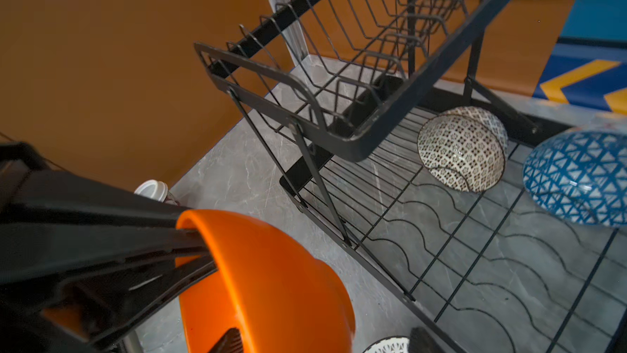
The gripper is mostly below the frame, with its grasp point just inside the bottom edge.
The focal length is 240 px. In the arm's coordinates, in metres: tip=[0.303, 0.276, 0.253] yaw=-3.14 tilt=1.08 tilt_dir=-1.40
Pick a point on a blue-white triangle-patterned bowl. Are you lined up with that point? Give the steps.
Blue-white triangle-patterned bowl: pixel (601, 178)
Spot straight below the gripper: (326, 339)
Gap right in the image ≈ 0.280 m
Gap up in the image ≈ 0.168 m
Image right, in the arm's axes = (cos(yaw), sin(yaw)) = (cos(-3.14), sin(-3.14)) = (-1.000, -0.002)
Image up, in the arm's axes = (-sin(yaw), cos(yaw)) = (0.002, -1.000)
Move = gap right · image right + gap up · image up = 0.280 · (-1.000, -0.002) + 0.168 · (0.002, -1.000) = (-0.280, -0.169) m
Goal = tip + move = (0.303, 0.276) + (-0.280, -0.169) = (0.023, 0.107) m
Distance to move = √((-0.280)² + (-0.169)²) = 0.327 m
Lined up (within 0.02 m)? 0.327 ≥ 0.02, so no
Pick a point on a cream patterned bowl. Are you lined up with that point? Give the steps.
Cream patterned bowl: pixel (451, 135)
Spot straight below the gripper: (326, 339)
Gap right in the image ≈ 0.136 m
Gap up in the image ≈ 0.260 m
Image right, in the arm's axes = (cos(yaw), sin(yaw)) = (cos(-3.14), sin(-3.14)) = (-1.000, -0.002)
Image up, in the arm's axes = (-sin(yaw), cos(yaw)) = (0.002, -1.000)
Move = gap right · image right + gap up · image up = 0.136 · (-1.000, -0.002) + 0.260 · (0.002, -1.000) = (-0.135, -0.260) m
Goal = tip + move = (0.303, 0.276) + (-0.135, -0.260) = (0.168, 0.016) m
Distance to move = √((-0.135)² + (-0.260)²) = 0.293 m
Lined up (within 0.02 m)? 0.293 ≥ 0.02, so no
